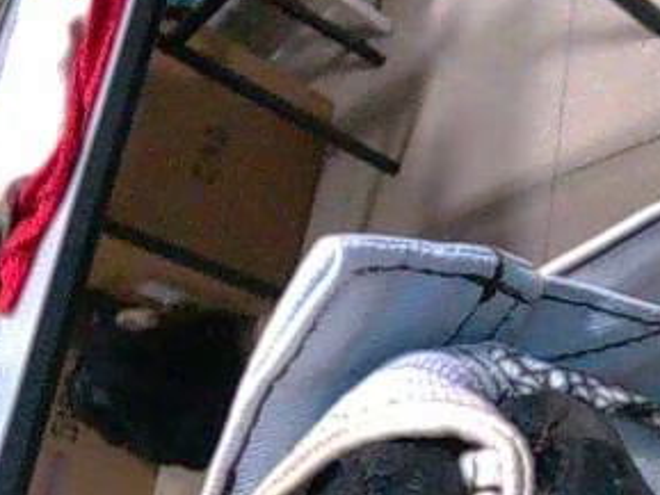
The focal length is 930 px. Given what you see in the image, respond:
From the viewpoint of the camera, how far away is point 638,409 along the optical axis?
0.107 m

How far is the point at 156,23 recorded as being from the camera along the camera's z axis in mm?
767

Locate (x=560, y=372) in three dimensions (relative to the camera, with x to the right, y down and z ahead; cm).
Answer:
(2.5, 1.4, 9.8)

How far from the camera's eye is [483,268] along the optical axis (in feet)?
0.304

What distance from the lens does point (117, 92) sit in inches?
28.50

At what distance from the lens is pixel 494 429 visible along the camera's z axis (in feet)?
0.233

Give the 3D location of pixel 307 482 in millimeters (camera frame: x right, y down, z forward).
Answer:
(-2, 22, 84)

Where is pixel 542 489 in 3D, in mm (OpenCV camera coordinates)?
(16, 18, 67)

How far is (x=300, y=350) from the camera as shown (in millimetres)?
91

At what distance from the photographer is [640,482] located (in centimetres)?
7.1

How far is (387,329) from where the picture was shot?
3.65 inches

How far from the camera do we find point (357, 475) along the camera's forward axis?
6.9 centimetres

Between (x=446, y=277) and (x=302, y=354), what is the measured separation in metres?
0.016
